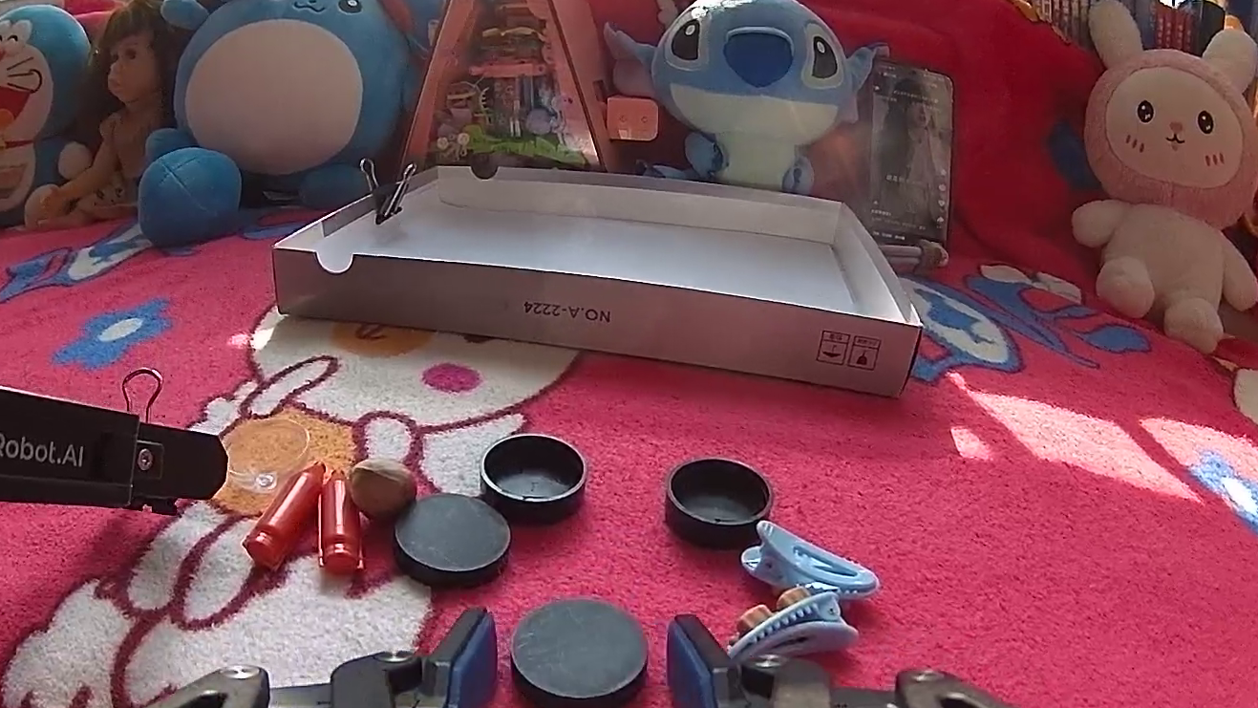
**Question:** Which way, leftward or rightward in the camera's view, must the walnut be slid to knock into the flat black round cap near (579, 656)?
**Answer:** Rightward

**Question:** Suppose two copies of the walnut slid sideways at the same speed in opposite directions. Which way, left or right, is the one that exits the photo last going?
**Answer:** Right

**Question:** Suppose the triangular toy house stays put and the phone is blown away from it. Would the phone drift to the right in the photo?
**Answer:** Yes

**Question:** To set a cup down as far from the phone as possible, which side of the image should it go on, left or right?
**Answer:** Left

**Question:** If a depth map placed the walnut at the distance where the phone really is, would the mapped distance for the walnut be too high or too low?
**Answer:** Too high

